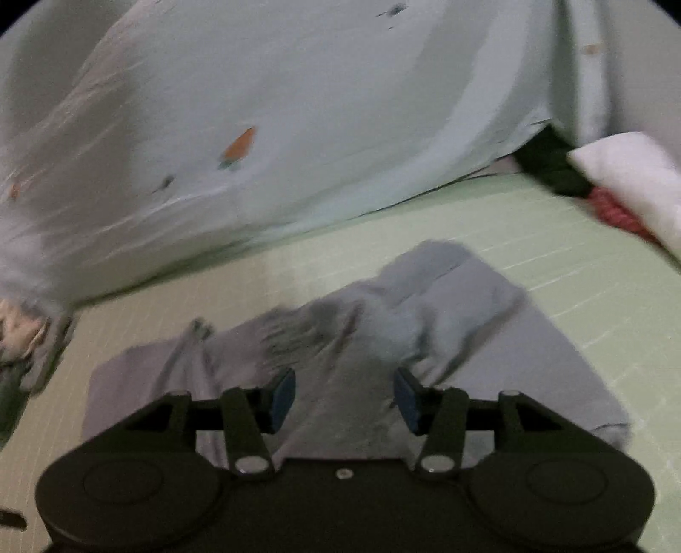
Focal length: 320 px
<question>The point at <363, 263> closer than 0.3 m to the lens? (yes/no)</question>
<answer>no</answer>
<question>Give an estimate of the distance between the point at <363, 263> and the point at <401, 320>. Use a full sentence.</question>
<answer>distance from the point at <363, 263> to the point at <401, 320> is roughly 0.171 m</answer>
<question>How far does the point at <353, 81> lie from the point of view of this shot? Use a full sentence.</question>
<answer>The depth of the point at <353, 81> is 0.362 m.</answer>
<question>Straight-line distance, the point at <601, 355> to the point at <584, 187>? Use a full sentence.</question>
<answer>The point at <601, 355> and the point at <584, 187> are 0.382 m apart.</answer>
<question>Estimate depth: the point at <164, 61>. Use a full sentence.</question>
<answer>Along the camera's viewing axis, the point at <164, 61> is 0.263 m out.</answer>
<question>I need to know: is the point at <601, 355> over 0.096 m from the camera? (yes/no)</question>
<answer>yes</answer>
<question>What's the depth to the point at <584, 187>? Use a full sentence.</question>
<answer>From the viewpoint of this photo, the point at <584, 187> is 0.432 m away.</answer>
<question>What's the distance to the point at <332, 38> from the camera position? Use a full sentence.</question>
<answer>The range from the camera to the point at <332, 38> is 0.308 m.</answer>
